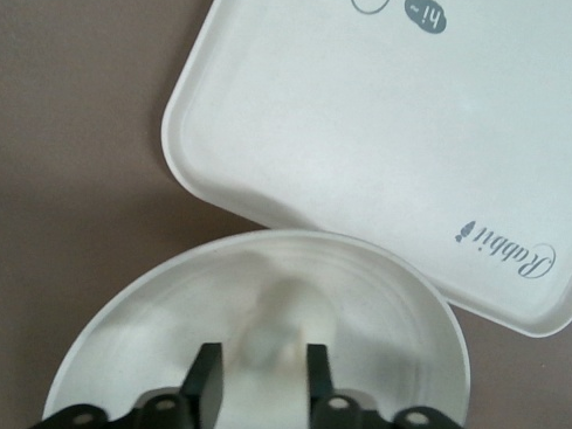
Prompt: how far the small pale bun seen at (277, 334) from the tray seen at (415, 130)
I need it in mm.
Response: 136 millimeters.

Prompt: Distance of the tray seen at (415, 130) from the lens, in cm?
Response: 25 centimeters.

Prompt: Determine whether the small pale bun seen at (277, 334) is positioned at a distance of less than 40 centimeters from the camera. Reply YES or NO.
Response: YES.

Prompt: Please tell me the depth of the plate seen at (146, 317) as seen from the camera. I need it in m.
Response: 0.19 meters.

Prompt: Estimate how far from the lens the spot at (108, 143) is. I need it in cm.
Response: 22 centimeters.

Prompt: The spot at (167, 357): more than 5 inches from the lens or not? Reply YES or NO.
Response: YES.

